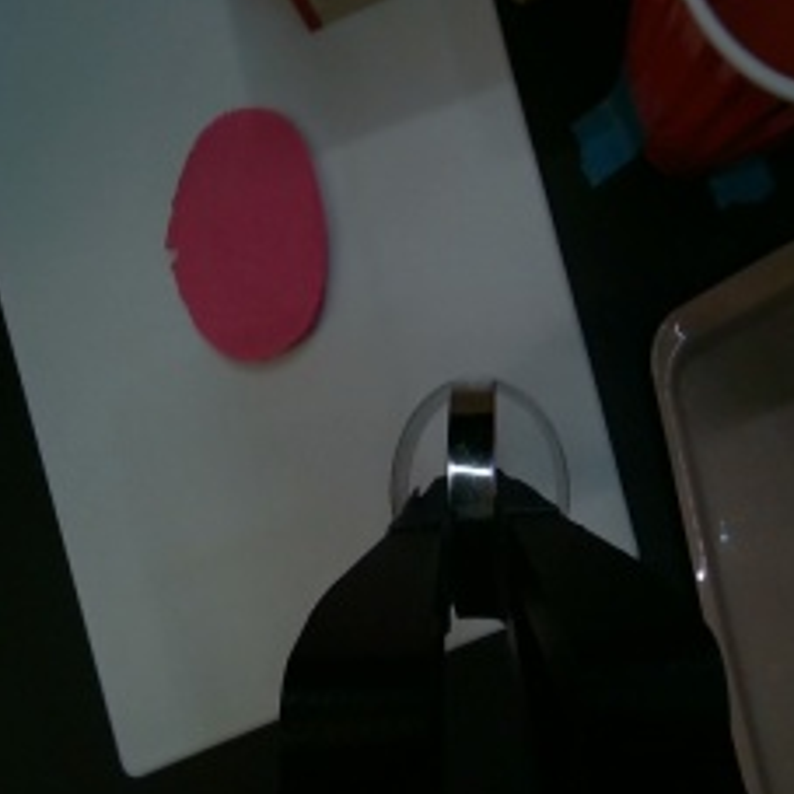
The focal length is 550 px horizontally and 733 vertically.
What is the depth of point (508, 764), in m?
0.270
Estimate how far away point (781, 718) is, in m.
0.251
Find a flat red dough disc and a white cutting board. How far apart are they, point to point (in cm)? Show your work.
Flat red dough disc: pixel (250, 232), depth ≈ 26.5 cm
White cutting board: pixel (414, 204), depth ≈ 25.7 cm
Offset in the image plane ≈ 8.1 cm
Depth offset = 26.5 - 25.7 = 0.8 cm
Distance = sqrt(offset in the image plane^2 + depth offset^2) = sqrt(8.1^2 + 0.8^2) = 8.1 cm
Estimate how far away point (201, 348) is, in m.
0.271
